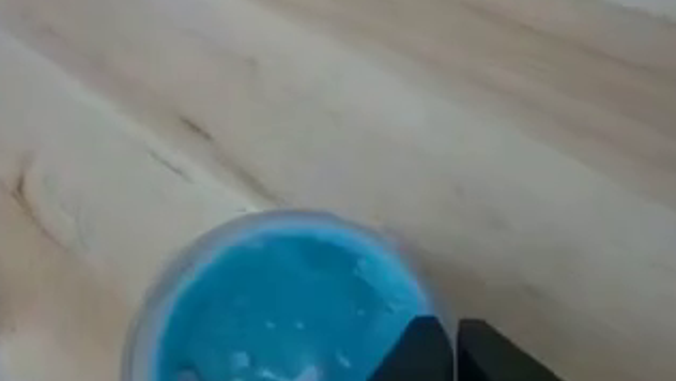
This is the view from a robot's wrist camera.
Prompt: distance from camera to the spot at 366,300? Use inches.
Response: 4.8

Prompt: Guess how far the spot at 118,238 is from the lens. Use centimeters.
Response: 20.6

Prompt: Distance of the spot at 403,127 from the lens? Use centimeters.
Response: 15.9

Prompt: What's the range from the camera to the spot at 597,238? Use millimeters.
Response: 131

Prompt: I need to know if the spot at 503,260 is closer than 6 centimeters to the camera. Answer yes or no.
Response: No

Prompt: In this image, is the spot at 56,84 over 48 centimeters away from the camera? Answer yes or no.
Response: No

